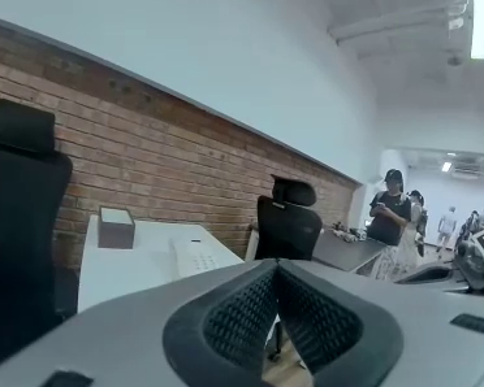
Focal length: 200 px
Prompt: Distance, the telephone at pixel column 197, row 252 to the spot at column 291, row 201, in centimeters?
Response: 63.4 cm

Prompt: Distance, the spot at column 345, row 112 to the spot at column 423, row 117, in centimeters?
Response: 155.2 cm

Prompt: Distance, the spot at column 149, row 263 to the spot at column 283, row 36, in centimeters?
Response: 164.3 cm

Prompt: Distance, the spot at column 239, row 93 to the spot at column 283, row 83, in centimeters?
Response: 44.2 cm

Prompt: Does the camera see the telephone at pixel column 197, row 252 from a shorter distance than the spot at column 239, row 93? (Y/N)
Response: Y

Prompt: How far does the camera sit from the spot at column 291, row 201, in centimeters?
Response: 113.7 cm

